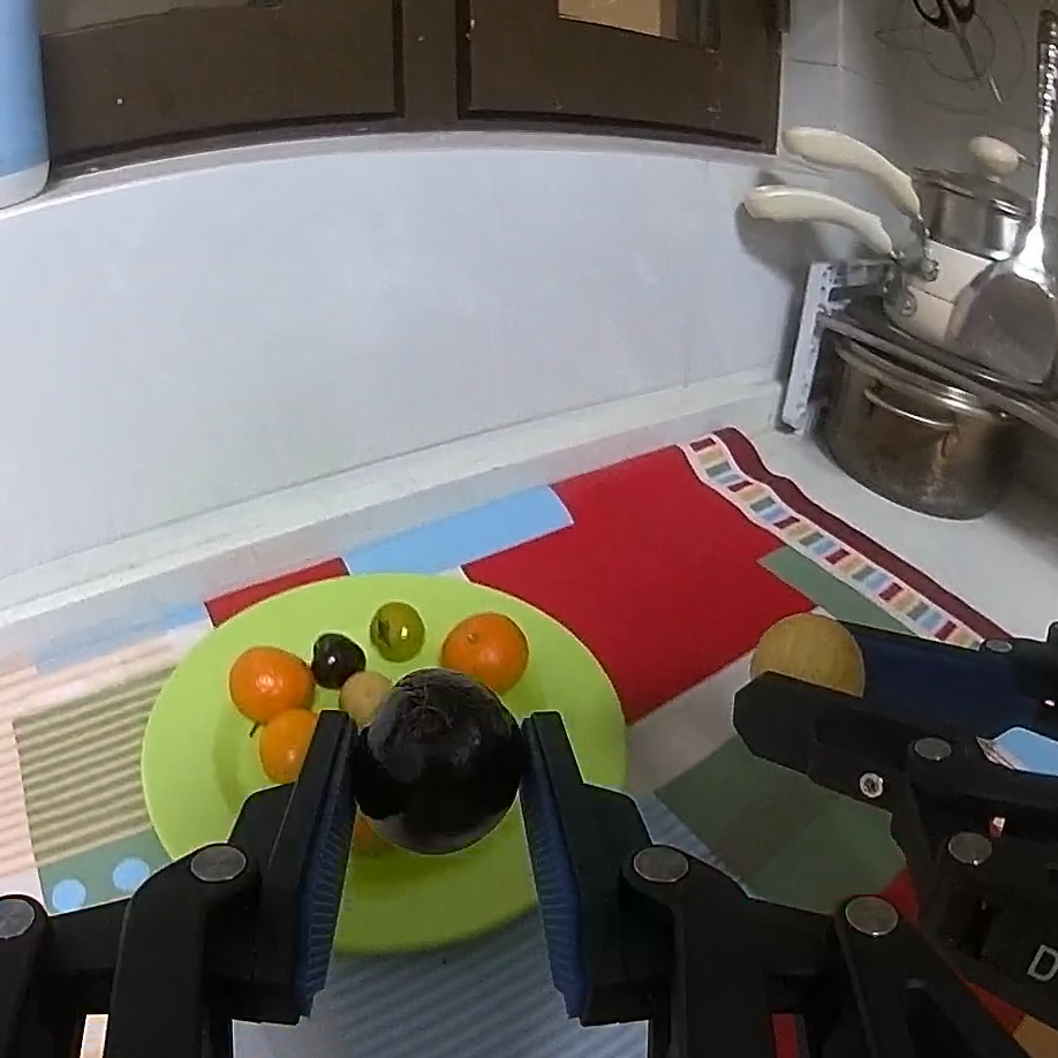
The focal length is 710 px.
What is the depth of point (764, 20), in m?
0.459
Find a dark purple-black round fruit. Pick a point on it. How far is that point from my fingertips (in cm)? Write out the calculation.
Where the fingertips would meet: at (436, 736), depth ≈ 13.1 cm
Dark purple-black round fruit: at (438, 764), depth ≈ 10.3 cm
Forward = object depth - fingertip depth = 10.3 - 13.1 = -2.8 cm
Right of the fingertips ≈ 0.0 cm
Down from the fingertips ≈ -0.3 cm
Total distance = √(forward² + right² + down²) = √((-2.8)² + 0.0² + (-0.3)²) = 2.8 cm
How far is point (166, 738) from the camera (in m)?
0.303
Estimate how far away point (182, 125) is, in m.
0.323
